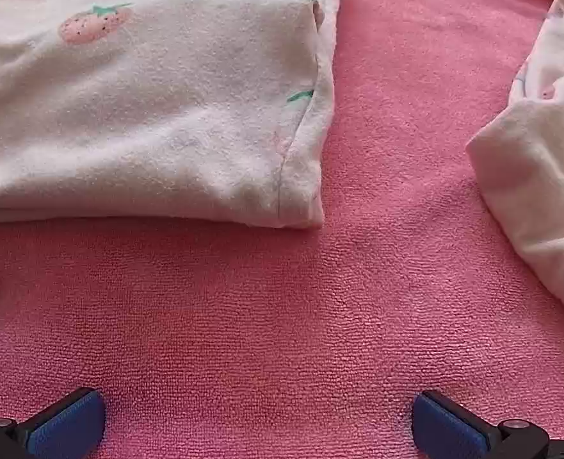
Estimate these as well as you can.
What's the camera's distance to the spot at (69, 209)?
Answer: The spot at (69, 209) sits about 15.4 centimeters away.
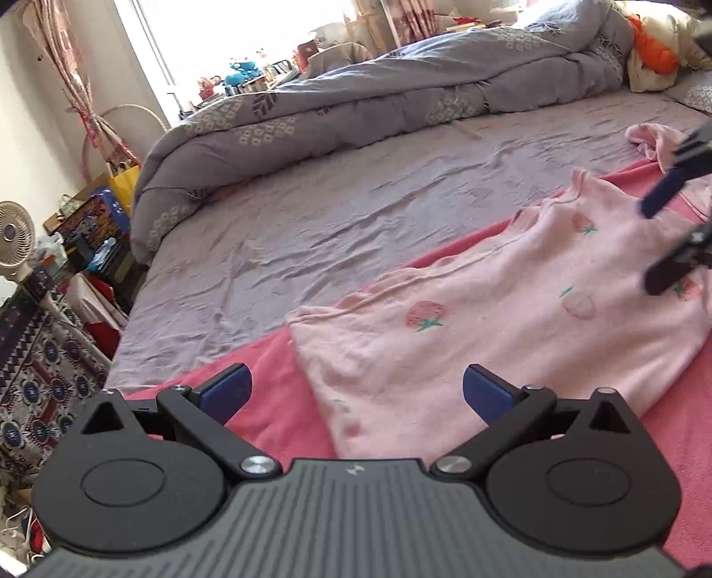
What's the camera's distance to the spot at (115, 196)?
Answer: The spot at (115, 196) sits about 144.9 centimeters away.
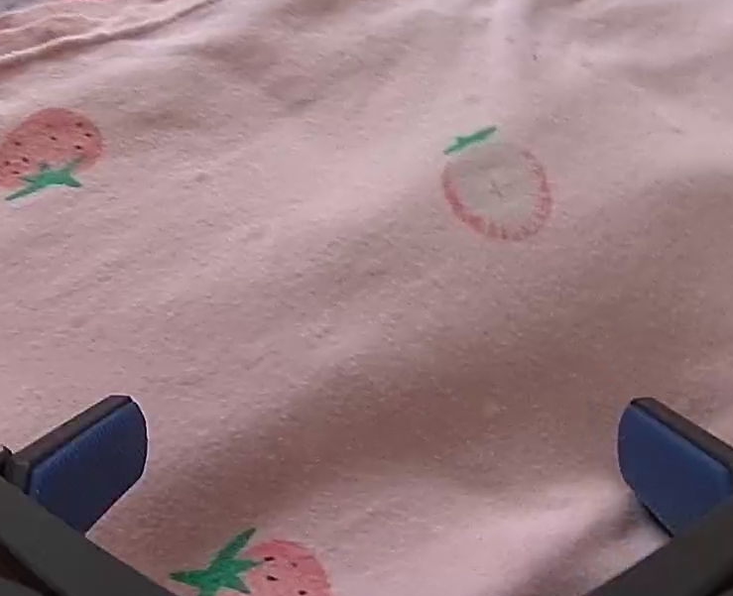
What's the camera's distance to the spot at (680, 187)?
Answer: The spot at (680, 187) sits about 19.1 centimeters away.
